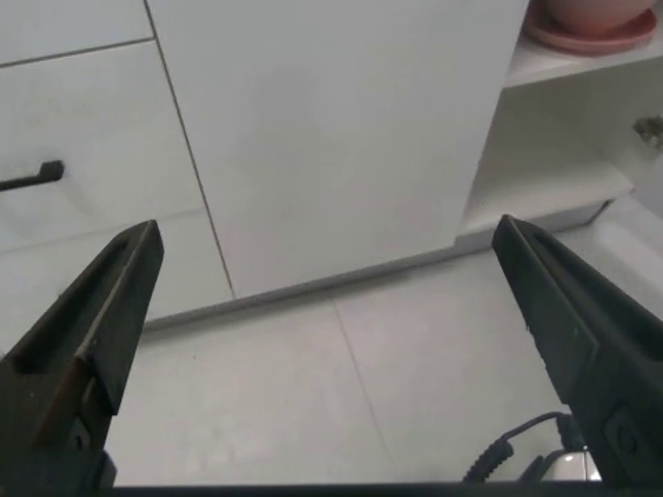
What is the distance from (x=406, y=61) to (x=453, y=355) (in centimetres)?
49.8

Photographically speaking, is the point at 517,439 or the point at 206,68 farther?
the point at 517,439

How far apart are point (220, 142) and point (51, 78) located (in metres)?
0.169

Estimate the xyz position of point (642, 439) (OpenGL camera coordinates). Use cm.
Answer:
(5.2, -3.2, -7.9)

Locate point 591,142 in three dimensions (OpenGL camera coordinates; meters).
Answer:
(0.502, 0.205, -0.918)

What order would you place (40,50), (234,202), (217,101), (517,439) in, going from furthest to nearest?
(517,439) → (234,202) → (217,101) → (40,50)

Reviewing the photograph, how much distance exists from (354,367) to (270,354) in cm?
14.5

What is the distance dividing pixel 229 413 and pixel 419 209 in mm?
435

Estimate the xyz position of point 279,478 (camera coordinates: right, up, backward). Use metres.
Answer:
(-0.077, -0.337, -0.654)

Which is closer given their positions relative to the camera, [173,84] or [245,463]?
[173,84]

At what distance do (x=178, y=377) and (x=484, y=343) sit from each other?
1.722 feet

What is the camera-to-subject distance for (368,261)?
753 millimetres

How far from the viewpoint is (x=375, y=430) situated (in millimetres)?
704

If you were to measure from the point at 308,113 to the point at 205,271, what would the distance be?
0.277 m

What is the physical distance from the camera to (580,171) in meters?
0.893

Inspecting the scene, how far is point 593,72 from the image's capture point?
0.874 metres

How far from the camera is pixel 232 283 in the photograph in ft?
2.244

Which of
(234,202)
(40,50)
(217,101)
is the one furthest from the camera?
(234,202)

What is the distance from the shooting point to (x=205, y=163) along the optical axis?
0.503 meters

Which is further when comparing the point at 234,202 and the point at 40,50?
the point at 234,202

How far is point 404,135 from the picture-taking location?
0.575 m

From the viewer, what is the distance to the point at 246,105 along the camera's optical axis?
467 mm

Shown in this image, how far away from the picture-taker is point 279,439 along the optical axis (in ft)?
2.253
